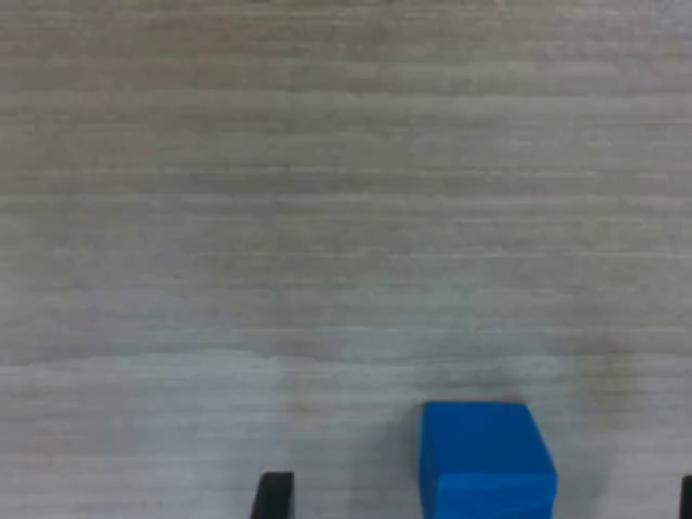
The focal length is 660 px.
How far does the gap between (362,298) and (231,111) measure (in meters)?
0.050

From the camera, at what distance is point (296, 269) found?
14.6 centimetres

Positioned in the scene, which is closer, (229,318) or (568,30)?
(568,30)

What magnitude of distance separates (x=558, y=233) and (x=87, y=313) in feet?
0.347

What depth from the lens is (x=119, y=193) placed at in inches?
5.48

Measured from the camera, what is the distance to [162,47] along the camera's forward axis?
5.04 inches

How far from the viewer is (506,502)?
13.8 centimetres

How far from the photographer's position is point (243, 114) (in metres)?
0.133

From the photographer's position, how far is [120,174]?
0.451ft

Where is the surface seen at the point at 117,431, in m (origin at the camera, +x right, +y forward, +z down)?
(-0.055, 0.162, 0.042)

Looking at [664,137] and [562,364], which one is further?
[562,364]

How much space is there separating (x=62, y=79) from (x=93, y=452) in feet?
0.295

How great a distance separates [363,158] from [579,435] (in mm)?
88

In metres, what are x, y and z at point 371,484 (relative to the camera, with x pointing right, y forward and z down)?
(0.007, 0.170, 0.057)

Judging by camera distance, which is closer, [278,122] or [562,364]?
[278,122]

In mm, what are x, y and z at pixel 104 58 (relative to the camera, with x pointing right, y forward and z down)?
(-46, 129, -39)

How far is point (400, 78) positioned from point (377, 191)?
23 millimetres

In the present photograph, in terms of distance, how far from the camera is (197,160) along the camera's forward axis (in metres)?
0.137

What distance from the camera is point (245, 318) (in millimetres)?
151

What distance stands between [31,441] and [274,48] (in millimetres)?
112

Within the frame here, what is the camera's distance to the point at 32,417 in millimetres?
161
